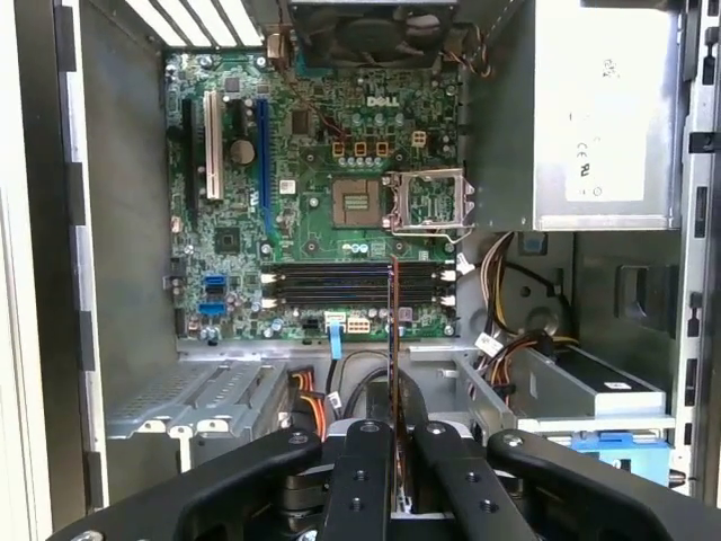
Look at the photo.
Does the spot at pixel column 205, row 129 lie farther from the camera than the spot at pixel column 74, row 402?
yes

Does the spot at pixel column 603, row 127 lie farther from the camera than the spot at pixel column 266, row 289?
no

Does the spot at pixel column 124, row 325 lie farther from the camera than the spot at pixel column 300, row 26?
yes

What's the range from the camera to the spot at pixel column 603, row 419? Use centimetres. Round it.
about 24 cm

what's the real distance the spot at pixel column 300, row 26 to the spot at pixel column 124, row 325
Use centimetres. Round it.
about 22 cm

